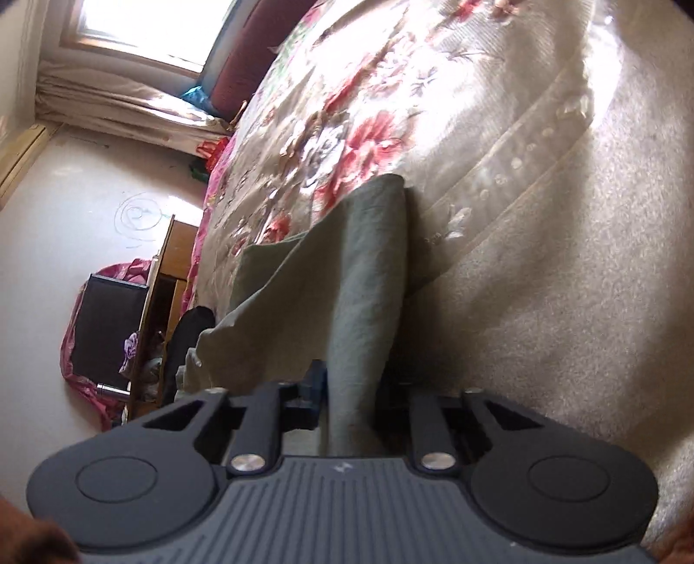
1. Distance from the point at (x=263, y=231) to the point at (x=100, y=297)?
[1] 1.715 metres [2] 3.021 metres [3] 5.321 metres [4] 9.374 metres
1
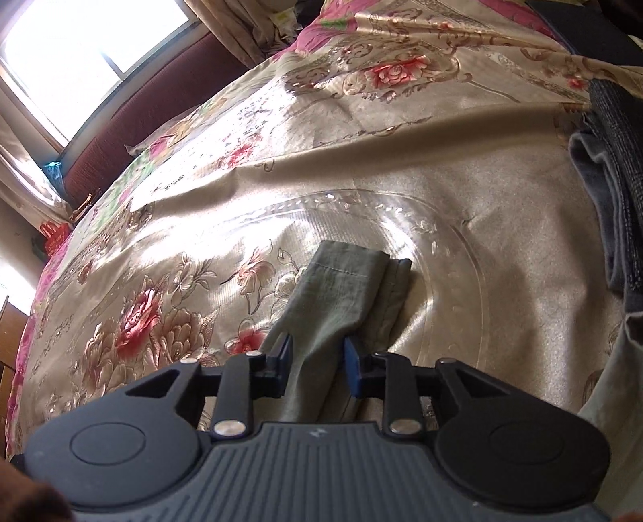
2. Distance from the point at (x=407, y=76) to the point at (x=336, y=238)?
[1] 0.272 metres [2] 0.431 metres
1
